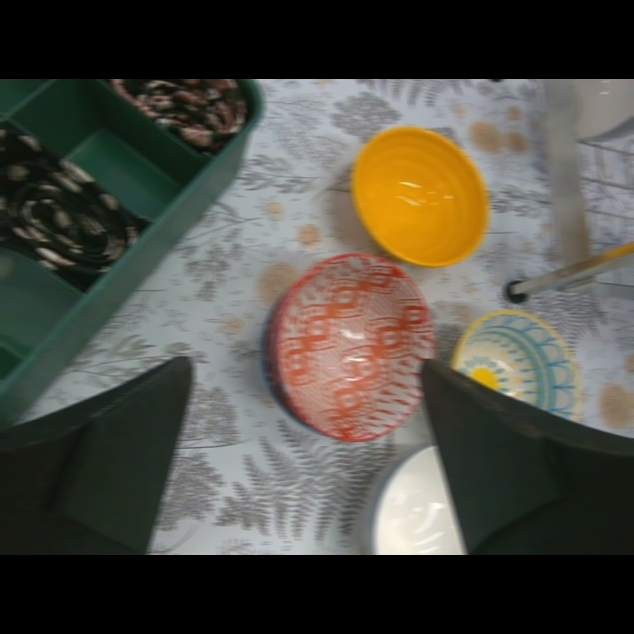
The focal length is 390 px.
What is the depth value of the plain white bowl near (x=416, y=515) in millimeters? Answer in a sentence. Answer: In camera coordinates, the plain white bowl near (x=416, y=515) has a depth of 323 millimetres.
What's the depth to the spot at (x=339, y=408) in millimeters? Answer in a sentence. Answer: The image puts the spot at (x=339, y=408) at a depth of 271 millimetres.
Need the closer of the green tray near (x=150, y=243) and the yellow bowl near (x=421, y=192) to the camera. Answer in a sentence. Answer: Out of the green tray near (x=150, y=243) and the yellow bowl near (x=421, y=192), closest to the camera is the green tray.
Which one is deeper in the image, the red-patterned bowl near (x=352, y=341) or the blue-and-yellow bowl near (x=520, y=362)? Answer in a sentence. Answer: Depth comparison of the blue-and-yellow bowl near (x=520, y=362) and the red-patterned bowl near (x=352, y=341): the farther is the blue-and-yellow bowl.
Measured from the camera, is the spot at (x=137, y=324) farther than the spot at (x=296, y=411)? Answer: Yes
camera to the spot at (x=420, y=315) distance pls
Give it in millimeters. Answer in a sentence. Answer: The range from the camera to the spot at (x=420, y=315) is 269 millimetres.
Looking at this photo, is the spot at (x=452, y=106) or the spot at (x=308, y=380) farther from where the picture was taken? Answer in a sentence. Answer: In this photo, of the spot at (x=452, y=106) and the spot at (x=308, y=380), the more distant one is the spot at (x=452, y=106).
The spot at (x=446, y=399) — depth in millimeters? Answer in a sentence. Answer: The camera is separated from the spot at (x=446, y=399) by 123 millimetres.
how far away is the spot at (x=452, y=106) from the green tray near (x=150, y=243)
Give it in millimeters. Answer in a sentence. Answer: distance from the green tray near (x=150, y=243) to the spot at (x=452, y=106) is roughly 358 millimetres
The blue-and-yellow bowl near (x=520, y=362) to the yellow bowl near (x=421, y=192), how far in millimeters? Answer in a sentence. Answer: The 3D distance between the blue-and-yellow bowl near (x=520, y=362) and the yellow bowl near (x=421, y=192) comes to 180 millimetres.
